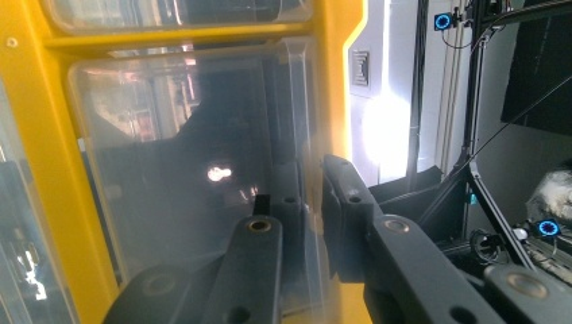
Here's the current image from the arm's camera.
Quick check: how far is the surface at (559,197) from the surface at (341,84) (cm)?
248.4 centimeters
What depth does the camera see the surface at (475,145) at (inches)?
50.9 inches
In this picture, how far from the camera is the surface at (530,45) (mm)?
1874 millimeters
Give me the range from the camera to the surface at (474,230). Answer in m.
1.291 meters
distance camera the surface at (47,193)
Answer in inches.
2.9 inches
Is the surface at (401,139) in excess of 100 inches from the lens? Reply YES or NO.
NO
